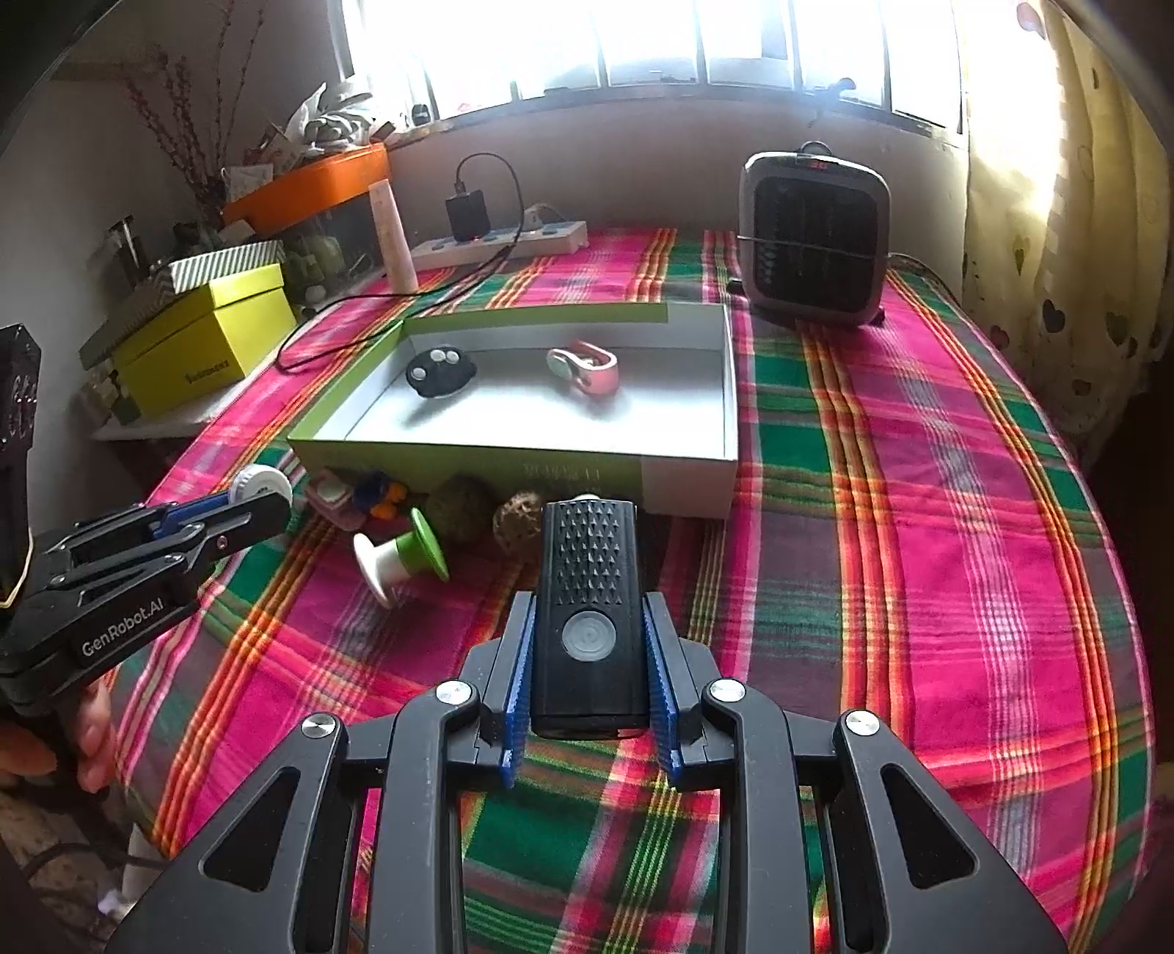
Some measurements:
Q1. How wide is the black remote at (588, 684) where the fingers would close on it?
A1. 2.6 cm.

Q2. Tell me how far into the scene the small grey heater sits, measured from the camera.
A2. 24.6 cm.

